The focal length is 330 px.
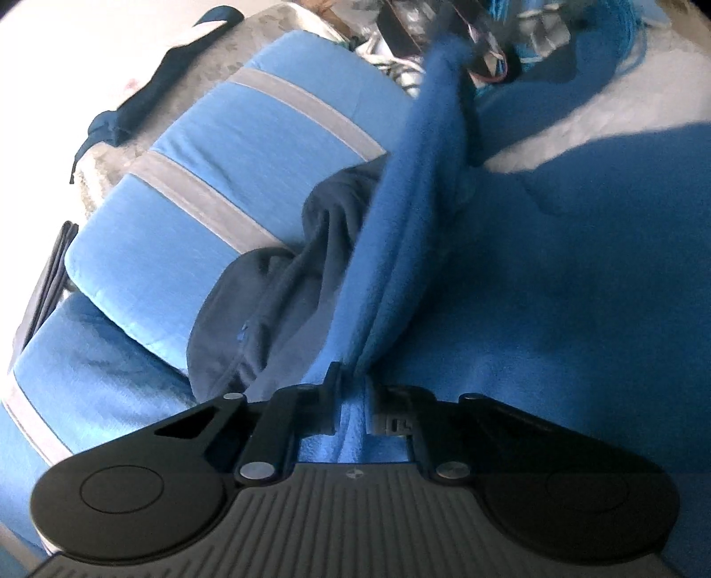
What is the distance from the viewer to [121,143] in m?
0.395

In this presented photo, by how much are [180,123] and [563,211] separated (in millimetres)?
476

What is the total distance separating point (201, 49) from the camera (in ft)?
1.424

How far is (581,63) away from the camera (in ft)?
0.947

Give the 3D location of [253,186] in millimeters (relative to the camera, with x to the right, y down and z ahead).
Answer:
(-124, -141, 383)

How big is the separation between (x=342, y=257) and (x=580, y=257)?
0.731 feet

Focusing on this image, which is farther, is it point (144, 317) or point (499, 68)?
point (499, 68)

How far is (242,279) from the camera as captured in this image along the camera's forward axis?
32.5 centimetres

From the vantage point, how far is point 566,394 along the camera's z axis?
0.452ft

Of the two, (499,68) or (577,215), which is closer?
(577,215)

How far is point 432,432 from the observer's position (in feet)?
0.241

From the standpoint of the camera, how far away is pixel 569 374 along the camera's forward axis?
5.60 inches

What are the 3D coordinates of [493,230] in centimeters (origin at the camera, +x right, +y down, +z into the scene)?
(11.5, -5.7, 24.9)

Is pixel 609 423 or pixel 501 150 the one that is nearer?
pixel 609 423

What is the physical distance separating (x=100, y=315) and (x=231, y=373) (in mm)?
206

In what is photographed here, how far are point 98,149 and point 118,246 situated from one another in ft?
0.780

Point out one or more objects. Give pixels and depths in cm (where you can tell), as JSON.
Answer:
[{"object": "taut ridge", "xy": [400, 222]}, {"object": "dark navy garment", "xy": [266, 303], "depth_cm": 31.4}, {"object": "dark blue cloth", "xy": [147, 98], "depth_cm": 38.8}, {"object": "blue fleece garment", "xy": [577, 276], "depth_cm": 16.9}]

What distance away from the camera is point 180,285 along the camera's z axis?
34.4 cm
